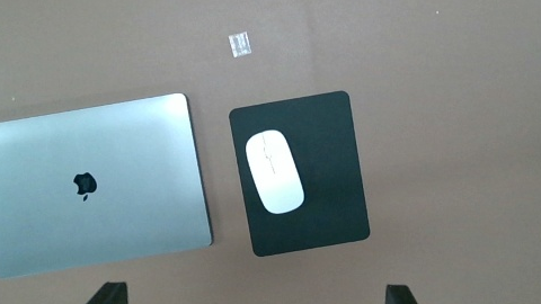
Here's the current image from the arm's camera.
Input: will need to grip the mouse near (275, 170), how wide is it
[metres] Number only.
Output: 0.062
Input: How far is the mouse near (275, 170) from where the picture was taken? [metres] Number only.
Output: 0.588
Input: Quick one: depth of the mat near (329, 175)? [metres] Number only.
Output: 0.596
